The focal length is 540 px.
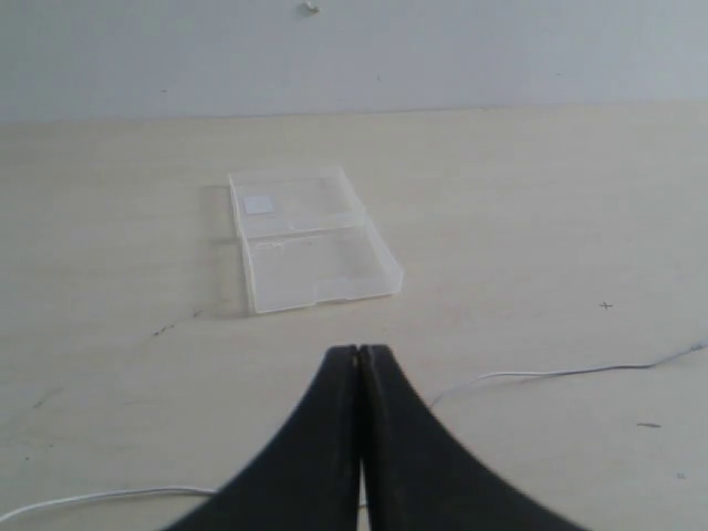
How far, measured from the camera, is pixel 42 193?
49.7 centimetres

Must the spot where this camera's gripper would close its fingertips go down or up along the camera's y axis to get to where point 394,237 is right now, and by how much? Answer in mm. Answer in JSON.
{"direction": "up", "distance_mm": 35}

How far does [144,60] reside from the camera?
0.597 metres

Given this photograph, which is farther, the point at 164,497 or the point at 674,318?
the point at 674,318

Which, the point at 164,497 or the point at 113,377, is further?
the point at 113,377

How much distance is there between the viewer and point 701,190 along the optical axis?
577mm

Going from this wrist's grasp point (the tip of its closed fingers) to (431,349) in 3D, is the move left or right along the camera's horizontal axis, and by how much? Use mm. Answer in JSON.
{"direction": "right", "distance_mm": 52}

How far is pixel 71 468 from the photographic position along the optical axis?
28.5cm

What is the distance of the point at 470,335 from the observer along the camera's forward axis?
38.1 cm

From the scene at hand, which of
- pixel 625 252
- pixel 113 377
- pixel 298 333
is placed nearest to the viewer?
pixel 113 377

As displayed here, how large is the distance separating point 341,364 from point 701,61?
2.866ft

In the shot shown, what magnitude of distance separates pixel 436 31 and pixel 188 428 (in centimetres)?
53.1

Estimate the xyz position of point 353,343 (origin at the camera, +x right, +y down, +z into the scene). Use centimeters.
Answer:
(0.1, 7.0, 36.8)

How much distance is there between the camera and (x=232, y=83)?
25.04 inches

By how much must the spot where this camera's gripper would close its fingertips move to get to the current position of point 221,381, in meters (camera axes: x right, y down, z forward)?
(-0.082, 0.055, 0.216)

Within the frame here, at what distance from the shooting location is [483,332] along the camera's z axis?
38.4cm

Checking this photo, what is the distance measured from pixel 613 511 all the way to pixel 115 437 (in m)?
0.267

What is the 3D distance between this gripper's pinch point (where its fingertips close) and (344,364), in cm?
1.7

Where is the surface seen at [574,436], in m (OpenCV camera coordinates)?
(0.129, 0.114, 0.319)

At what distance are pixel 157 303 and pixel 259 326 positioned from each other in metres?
0.076

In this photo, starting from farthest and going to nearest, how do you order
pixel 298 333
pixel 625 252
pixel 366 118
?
1. pixel 366 118
2. pixel 625 252
3. pixel 298 333

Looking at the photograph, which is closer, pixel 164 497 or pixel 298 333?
pixel 164 497

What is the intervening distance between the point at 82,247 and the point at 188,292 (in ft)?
0.349

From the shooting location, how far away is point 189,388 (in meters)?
0.330

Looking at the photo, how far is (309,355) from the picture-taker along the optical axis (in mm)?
357

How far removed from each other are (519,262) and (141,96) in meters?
0.452

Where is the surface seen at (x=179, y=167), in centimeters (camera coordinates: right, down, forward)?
(-17.4, -7.3, 55.1)
